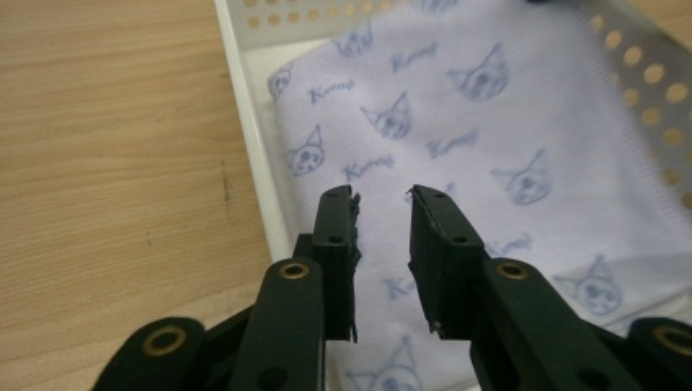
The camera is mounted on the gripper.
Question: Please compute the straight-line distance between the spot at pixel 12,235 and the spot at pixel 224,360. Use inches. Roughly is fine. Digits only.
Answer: 8

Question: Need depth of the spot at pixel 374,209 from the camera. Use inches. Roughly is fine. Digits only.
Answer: 7

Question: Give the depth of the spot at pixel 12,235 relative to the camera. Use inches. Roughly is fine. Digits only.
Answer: 7

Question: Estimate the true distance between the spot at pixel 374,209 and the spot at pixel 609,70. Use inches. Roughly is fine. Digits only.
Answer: 6

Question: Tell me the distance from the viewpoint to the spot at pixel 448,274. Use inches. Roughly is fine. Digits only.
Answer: 3

